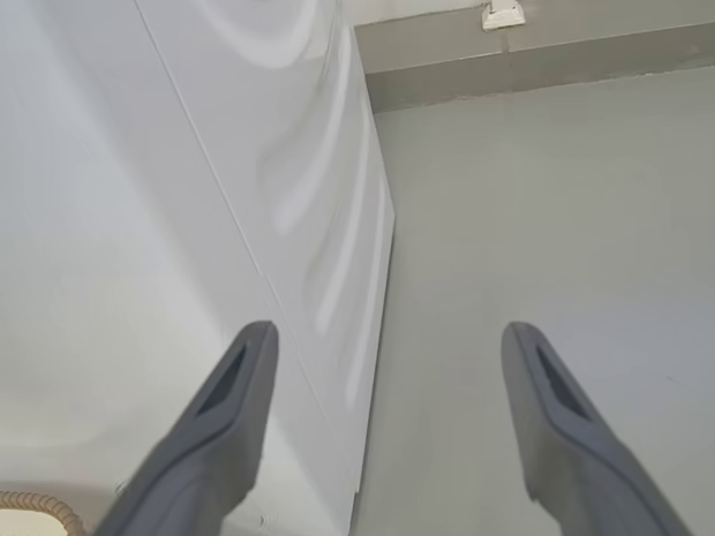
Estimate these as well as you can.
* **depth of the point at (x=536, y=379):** 8 cm
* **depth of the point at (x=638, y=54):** 84 cm
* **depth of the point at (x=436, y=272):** 64 cm
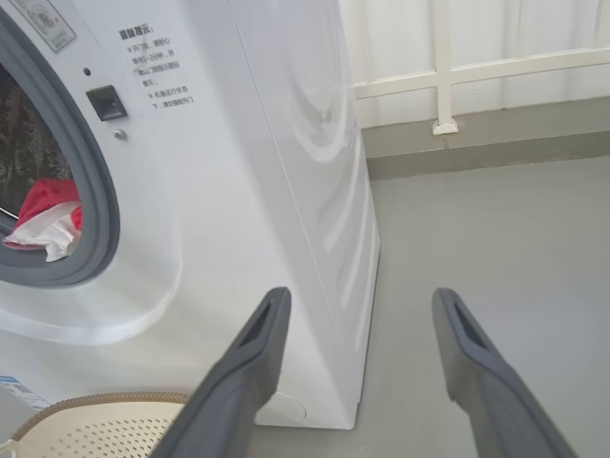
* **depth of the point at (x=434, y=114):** 100 cm
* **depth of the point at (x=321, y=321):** 36 cm
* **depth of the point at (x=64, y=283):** 40 cm
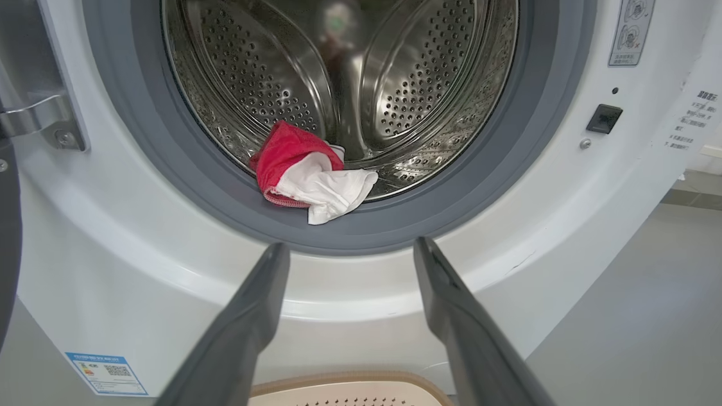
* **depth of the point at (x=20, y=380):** 40 cm
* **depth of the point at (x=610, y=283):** 76 cm
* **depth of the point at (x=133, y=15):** 17 cm
